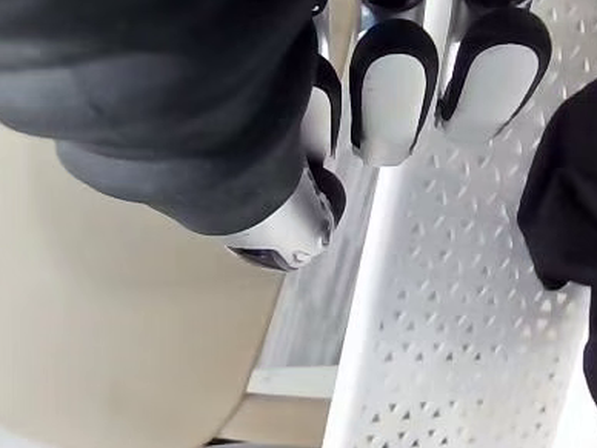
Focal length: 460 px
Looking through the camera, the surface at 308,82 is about 7 cm away.
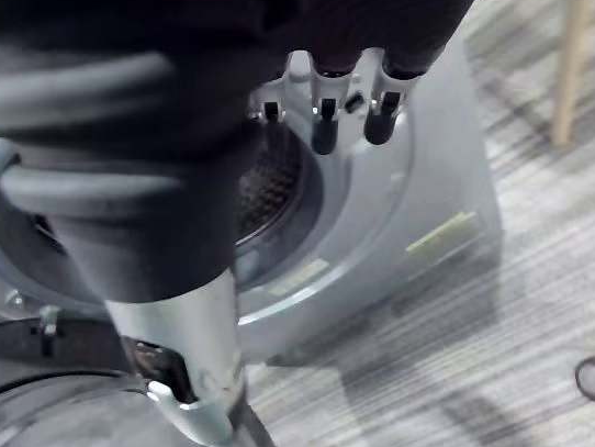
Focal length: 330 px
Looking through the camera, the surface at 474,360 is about 52 cm away.
